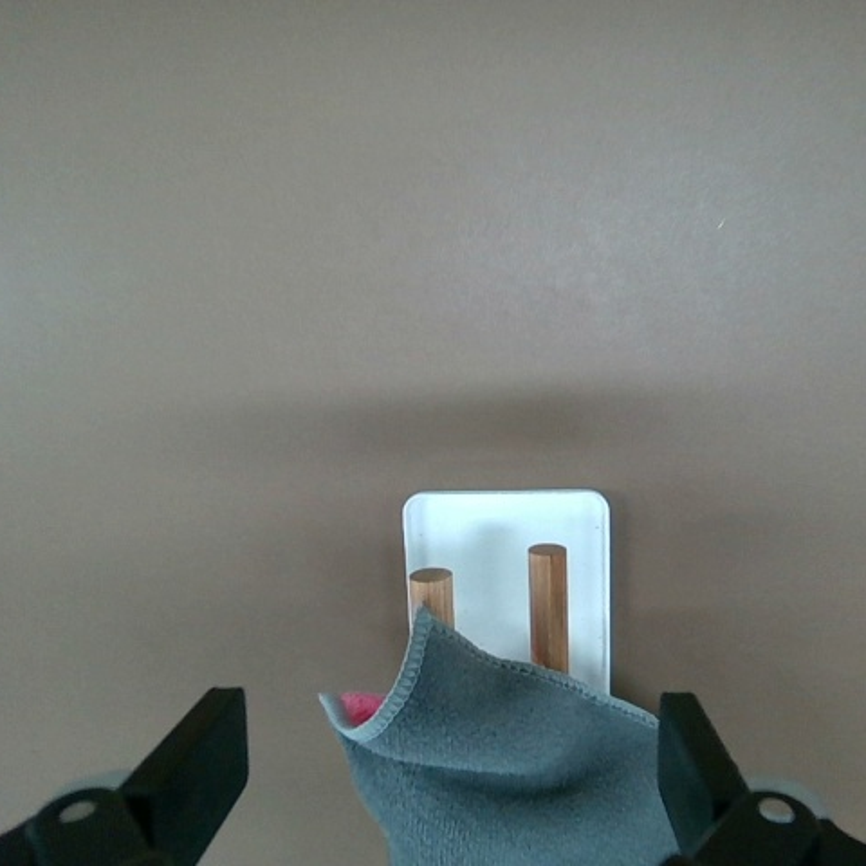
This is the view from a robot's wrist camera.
Prompt: The cloth at pixel 491,762: still ahead of the fingertips after they advance 5 cm in the direction they face? True or false?
Response: True.

Prompt: Report the horizontal and vertical correction that brings the gripper in line with the cloth at pixel 491,762. (Unit: cm) Positive means right and up.
Response: (0.7, -5.2)

